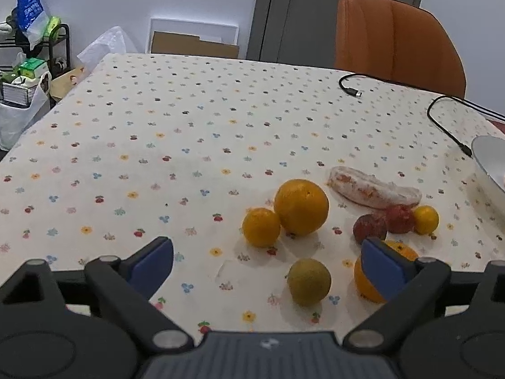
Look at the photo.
Question: how far away is the dotted-cloth bench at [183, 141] from the camera in this shot
Answer: 12.2 inches.

Question: How wide must the gripper open to fit around the dull green round fruit?
Answer: 1.1 inches.

Question: Can you tell how far the dull green round fruit is from the camera?
Answer: 7.1 inches.

